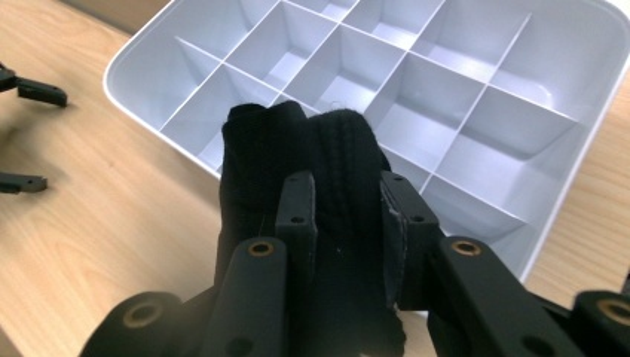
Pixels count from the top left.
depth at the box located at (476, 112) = 0.243 m
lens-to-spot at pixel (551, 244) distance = 0.235 m
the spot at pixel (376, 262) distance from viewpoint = 0.092 m
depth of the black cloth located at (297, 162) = 0.103 m
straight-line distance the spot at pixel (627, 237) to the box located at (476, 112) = 0.138 m
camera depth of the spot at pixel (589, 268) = 0.227 m
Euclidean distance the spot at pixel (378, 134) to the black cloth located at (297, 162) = 0.188 m
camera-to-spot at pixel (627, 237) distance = 0.231 m
